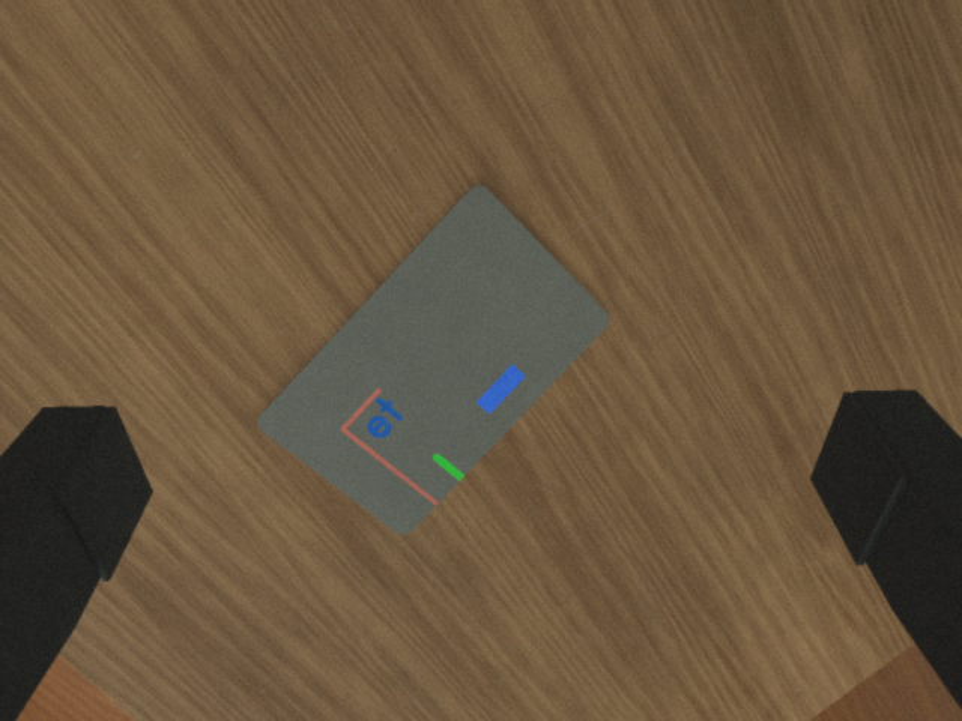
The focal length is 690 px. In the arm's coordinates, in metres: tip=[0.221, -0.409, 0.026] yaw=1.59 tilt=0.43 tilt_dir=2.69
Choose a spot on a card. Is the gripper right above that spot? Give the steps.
Card: at (436, 364)
Where the gripper would land: (416, 328)
Offset right in the picture ≈ 0.005 m
Offset up in the picture ≈ -0.010 m
Picture right, in the arm's axes = (cos(yaw), sin(yaw)) = (cos(1.59), sin(1.59)) = (-0.019, 1.000)
Picture up, in the arm's axes = (-sin(yaw), cos(yaw)) = (-1.000, -0.019)
Move = offset right × picture right + offset up × picture up = 0.005 × (-0.019, 1.000) + (-0.010) × (-1.000, -0.019) = (0.010, 0.005) m
New position = tip + move = (0.221, -0.409) + (0.010, 0.005) = (0.231, -0.404) m
Length of the move = √(0.010² + 0.005²) = 0.011 m
Lined up (within 0.02 m)? 0.011 < 0.02, so yes
